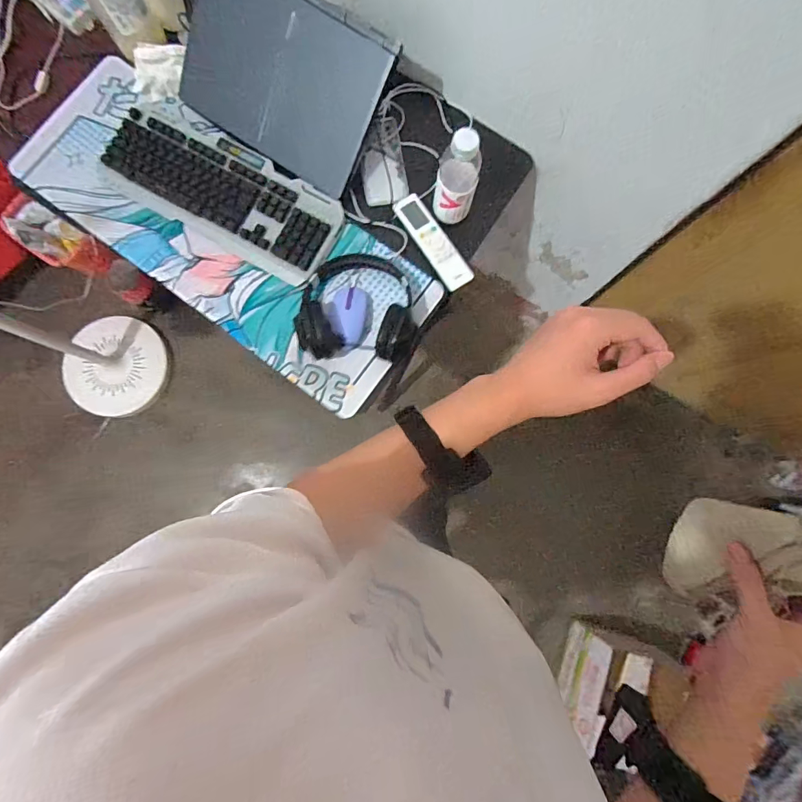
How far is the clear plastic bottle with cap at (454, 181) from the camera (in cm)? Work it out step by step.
Edges: (466, 126), (449, 225)
True size parallel to the image plane ≈ 16.5 cm
Size in the image = sqrt((466 - 449)^2 + (225 - 126)^2) = 100 px
Focal length ≈ 450 px
Distance = focal length * true size / size in the image = 450 * 16.5 / 100 = 74.2 cm
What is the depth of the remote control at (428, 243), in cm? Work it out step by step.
Edges: (402, 199), (463, 286)
True size parallel to the image plane ≈ 19.3 cm
Size in the image = sqrt((463 - 402)^2 + (286 - 199)^2) = 106 px
Distance = focal length * true size / size in the image = 450 * 19.3 / 106 = 81.9 cm
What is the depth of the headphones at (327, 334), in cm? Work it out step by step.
Edges: (294, 326), (417, 326)
True size parallel to the image plane ≈ 21.2 cm
Size in the image = 417 - 294 = 123 px
Distance = focal length * true size / size in the image = 450 * 21.2 / 123 = 77.6 cm
